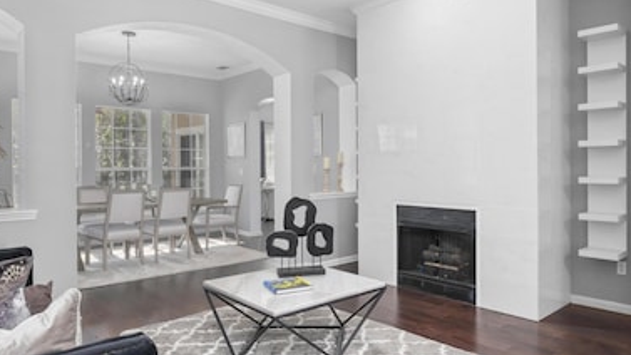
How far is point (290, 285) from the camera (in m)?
3.070
